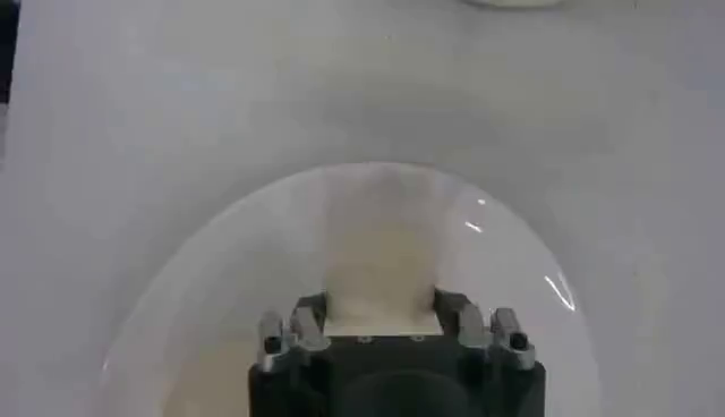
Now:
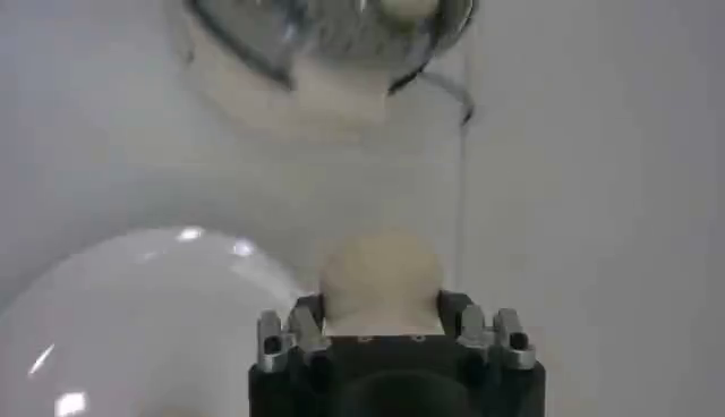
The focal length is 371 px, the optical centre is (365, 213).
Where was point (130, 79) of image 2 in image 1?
out of view
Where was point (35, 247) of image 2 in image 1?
[159, 209]
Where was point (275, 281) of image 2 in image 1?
[516, 249]
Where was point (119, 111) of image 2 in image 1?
out of view
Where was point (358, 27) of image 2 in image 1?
out of view
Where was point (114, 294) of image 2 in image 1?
[279, 279]
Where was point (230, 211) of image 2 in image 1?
[429, 136]
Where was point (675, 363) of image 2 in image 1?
out of view
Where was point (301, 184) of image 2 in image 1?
[528, 87]
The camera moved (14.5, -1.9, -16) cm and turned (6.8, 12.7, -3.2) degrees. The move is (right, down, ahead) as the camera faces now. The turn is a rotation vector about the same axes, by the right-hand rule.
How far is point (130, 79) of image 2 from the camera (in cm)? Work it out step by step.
In image 1: out of view, so can't triangulate
Estimated depth ~ 40.4 cm
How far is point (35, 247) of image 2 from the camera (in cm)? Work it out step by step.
In image 1: (159, 209)
Lens distortion: small
With the camera's turn undone = (159, 209) rotated by (-6.8, -12.7, 3.2) degrees = (32, 240)
Parallax in y = 240 - 247 = -7 px, too small to triangulate
Estimated depth ~ 34.7 cm
